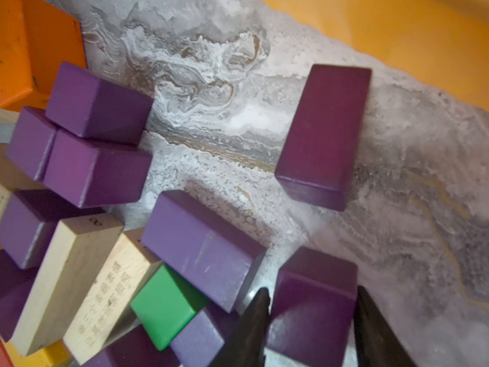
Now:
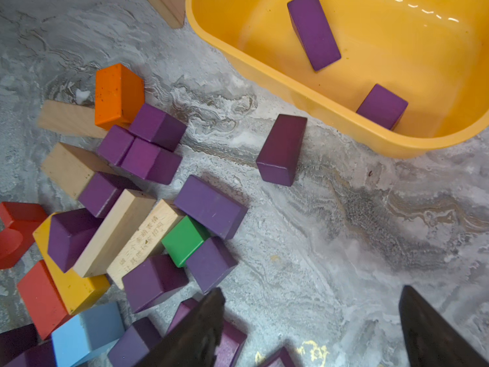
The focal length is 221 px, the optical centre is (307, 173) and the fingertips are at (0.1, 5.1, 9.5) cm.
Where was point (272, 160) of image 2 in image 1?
[308, 172]
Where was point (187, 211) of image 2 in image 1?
[163, 256]
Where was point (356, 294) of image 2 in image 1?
out of view
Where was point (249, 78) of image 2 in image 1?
out of view
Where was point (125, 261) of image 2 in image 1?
[85, 329]
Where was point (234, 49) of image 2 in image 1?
out of view
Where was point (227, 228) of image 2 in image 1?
[233, 292]
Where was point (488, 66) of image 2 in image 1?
out of view
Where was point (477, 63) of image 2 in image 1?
out of view
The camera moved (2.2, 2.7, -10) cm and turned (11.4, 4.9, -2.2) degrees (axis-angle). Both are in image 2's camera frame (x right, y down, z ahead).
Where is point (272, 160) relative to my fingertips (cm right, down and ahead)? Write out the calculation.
Same point in image 1: (308, 172)
Lens distortion: small
With the camera's turn undone = (308, 172) rotated by (-11.4, -4.9, 2.2) degrees = (288, 216)
Disparity in y = 216 - 160 = 56 px
Pixels from centre = 216 - 173 = 43 px
Depth = (focal length · move down - pixels from centre · move ahead) / disparity = (221 · 2.7 - 43 · (-10)) / 56 = (596.7 - (-430)) / 56 = 1026.7 / 56 = 18.3 cm
Right of the camera = (x - centre x) · depth / focal length = (272 - 307) · 18.3 / 221 = -2.9 cm
Down from the camera = (y - centre y) · depth / focal length = (160 - 173) · 18.3 / 221 = -1.1 cm
Offset = (right, down, depth) - fingertips = (-2.9, -1.1, 18.3) - (0.1, 5.1, 9.5) = (-3.0, -6.2, 8.8) cm
Between the fingers? no
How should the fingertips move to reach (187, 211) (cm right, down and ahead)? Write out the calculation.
Same point in image 1: (163, 256)
Lens distortion: small
With the camera's turn undone = (163, 256) rotated by (-11.4, -4.9, 2.2) degrees = (112, 312)
Disparity in y = 312 - 211 = 101 px
Pixels from centre = 312 - 173 = 139 px
Depth = (focal length · move down - pixels from centre · move ahead) / disparity = (221 · 2.7 - 139 · (-10)) / 101 = (596.7 - (-1390)) / 101 = 1986.7 / 101 = 19.7 cm
Right of the camera ≈ -10.7 cm
Down from the camera ≈ 3.1 cm
Offset = (right, down, depth) - fingertips = (-10.7, 3.1, 19.7) - (0.1, 5.1, 9.5) = (-10.8, -2.0, 10.2) cm
Between the fingers? no
